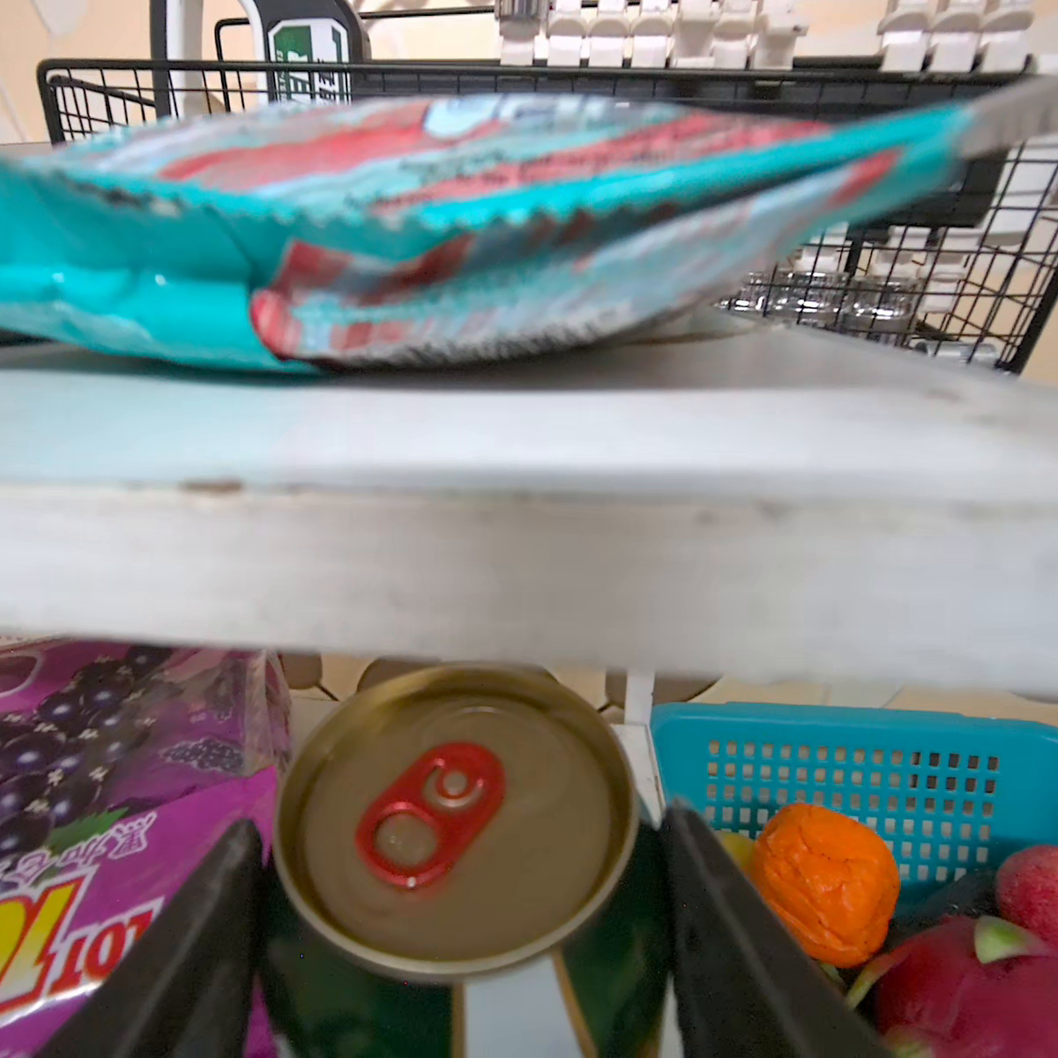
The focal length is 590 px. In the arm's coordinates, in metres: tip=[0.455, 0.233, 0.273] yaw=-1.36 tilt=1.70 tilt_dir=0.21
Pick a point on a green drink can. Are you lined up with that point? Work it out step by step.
Green drink can: at (456, 825)
Spot straight below the gripper: (452, 851)
Gap right in the image ≈ 0.000 m
Gap up in the image ≈ -0.008 m, after correcting for the viewing angle (in raw pixels, the point is above the landing spot)
Image right, in the arm's axes = (cos(yaw), sin(yaw)) = (cos(-1.36), sin(-1.36)) = (0.209, -0.978)
Image up, in the arm's axes = (-sin(yaw), cos(yaw)) = (0.978, 0.209)
Move = gap right · image right + gap up · image up = 0.000 · (0.209, -0.978) + (-0.008) · (0.978, 0.209) = (-0.008, -0.002) m
Target = tip + move = (0.455, 0.233) + (-0.008, -0.002) = (0.447, 0.231) m
Length of the move = √((-0.008)² + (-0.002)²) = 0.008 m
Lined up (within 0.02 m)? 0.008 < 0.02, so yes
